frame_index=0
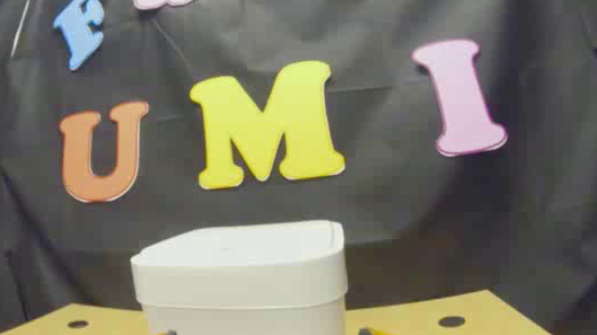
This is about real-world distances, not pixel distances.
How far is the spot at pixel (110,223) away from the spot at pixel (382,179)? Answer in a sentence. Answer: It comes to 70.7 cm.
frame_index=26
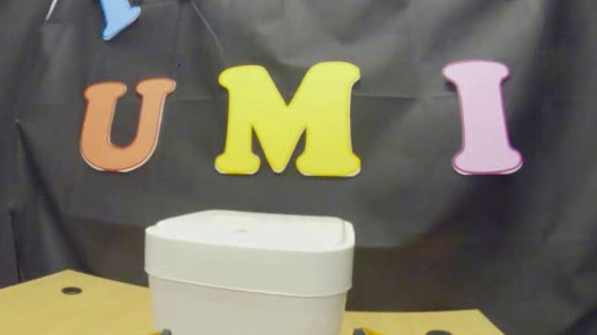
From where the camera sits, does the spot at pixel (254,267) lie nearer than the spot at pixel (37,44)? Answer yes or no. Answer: Yes
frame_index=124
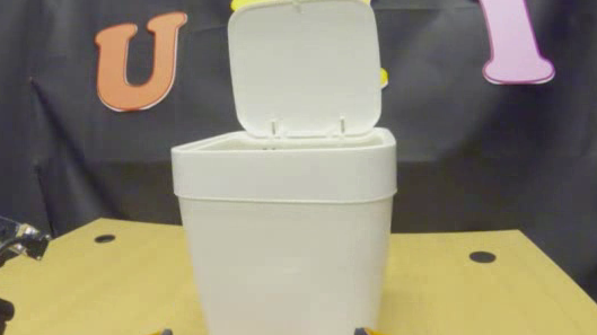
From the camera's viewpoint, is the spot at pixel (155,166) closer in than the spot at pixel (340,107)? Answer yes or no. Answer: No
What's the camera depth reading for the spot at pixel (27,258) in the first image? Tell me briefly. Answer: 85.1 cm, roughly.
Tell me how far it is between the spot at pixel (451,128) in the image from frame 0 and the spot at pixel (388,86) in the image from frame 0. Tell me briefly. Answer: Roughly 18.0 cm in a straight line.
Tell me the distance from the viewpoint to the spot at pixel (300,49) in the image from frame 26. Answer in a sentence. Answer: The spot at pixel (300,49) in the image from frame 26 sits about 86.6 cm away.
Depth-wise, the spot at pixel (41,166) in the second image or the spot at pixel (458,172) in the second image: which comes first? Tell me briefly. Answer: the spot at pixel (458,172) in the second image
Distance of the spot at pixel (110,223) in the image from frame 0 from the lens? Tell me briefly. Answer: 86.1 cm.
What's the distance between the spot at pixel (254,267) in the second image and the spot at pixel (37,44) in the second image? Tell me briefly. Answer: 124.6 cm or so.
